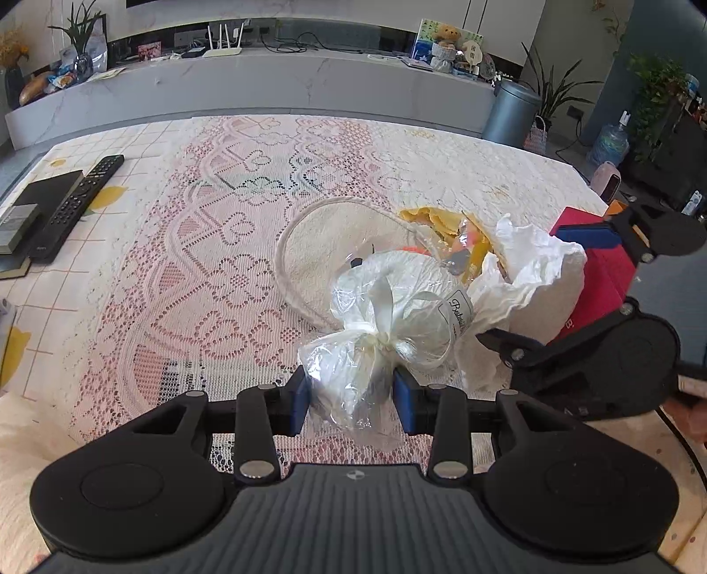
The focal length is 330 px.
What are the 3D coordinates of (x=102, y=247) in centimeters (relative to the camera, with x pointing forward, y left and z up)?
(27.9, 27.4, 5.1)

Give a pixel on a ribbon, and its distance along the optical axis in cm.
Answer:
[384,305], 14.3 cm

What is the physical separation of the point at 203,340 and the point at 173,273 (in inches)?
3.13

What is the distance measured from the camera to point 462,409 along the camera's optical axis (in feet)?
0.286

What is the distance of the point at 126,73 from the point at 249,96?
0.732 m

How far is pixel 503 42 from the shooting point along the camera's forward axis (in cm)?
139.5

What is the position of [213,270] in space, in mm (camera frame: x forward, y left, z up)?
(283, 129, 22)

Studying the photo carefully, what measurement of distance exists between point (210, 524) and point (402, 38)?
81.37 inches

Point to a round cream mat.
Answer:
(336, 247)

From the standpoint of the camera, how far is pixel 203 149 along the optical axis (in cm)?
41.1

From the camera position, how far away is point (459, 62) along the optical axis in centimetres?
144.7

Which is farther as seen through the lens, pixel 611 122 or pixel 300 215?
pixel 611 122

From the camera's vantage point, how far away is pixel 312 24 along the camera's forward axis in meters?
1.328

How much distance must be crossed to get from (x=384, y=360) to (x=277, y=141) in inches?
16.35

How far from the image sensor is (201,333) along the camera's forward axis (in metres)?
0.244

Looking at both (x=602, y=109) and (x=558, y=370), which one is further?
(x=602, y=109)

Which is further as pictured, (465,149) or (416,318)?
(465,149)

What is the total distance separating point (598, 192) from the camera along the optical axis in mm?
1498

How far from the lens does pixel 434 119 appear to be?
1607 mm

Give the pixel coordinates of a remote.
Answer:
(72, 205)
